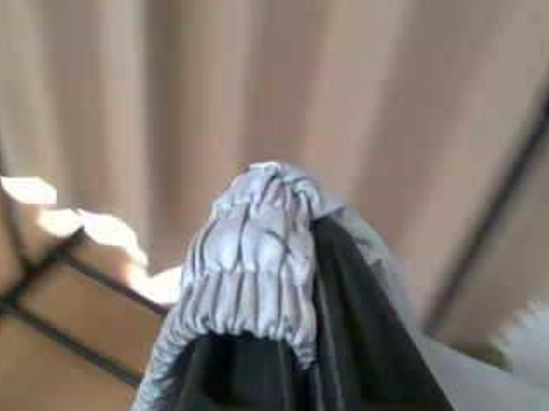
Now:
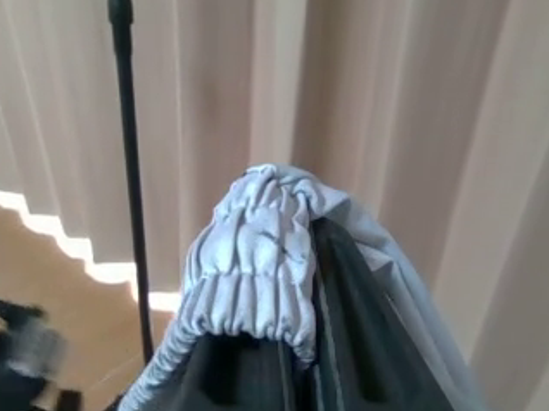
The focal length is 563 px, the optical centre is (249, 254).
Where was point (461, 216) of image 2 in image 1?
[330, 67]
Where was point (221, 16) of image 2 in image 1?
out of view
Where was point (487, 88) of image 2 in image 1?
out of view
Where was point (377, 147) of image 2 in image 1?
out of view
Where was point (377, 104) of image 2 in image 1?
out of view
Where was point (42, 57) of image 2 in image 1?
out of view
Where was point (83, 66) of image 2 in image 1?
out of view
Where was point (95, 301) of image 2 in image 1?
out of view
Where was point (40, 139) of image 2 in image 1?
out of view
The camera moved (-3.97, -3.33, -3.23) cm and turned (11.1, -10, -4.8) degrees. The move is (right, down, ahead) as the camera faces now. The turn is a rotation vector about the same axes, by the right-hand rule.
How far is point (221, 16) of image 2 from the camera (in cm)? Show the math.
In image 1: out of view, so can't triangulate
Depth ~ 79.0 cm
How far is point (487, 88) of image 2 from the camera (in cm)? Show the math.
In image 1: out of view, so can't triangulate
Depth ~ 61.1 cm
